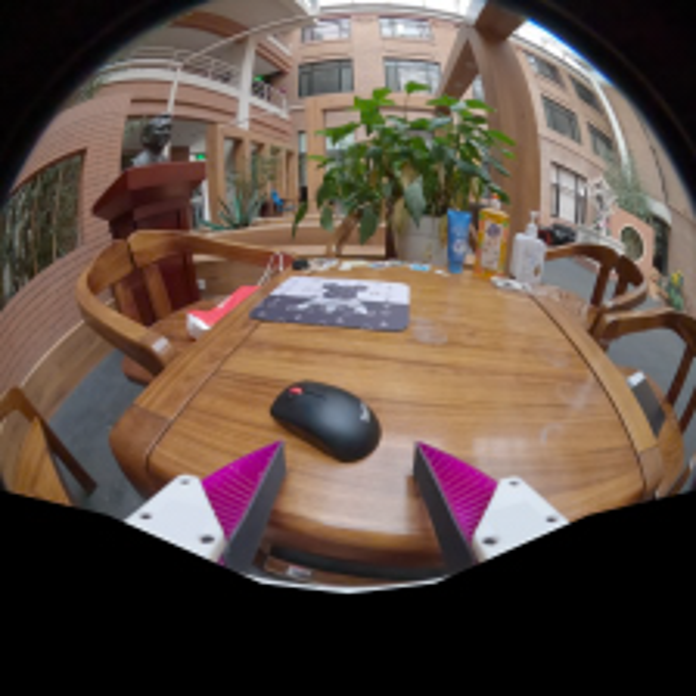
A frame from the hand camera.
<question>What is the position of the black mouse in meters, measured from the camera along the axes x right, y down, z forward?</question>
<answer>[-0.014, 0.056, 0.209]</answer>
<question>Express the location of the potted plant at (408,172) relative to the camera as a 3D vector in meters, with the axes being x right, y down, z forward.</question>
<answer>[0.232, -0.673, 0.872]</answer>
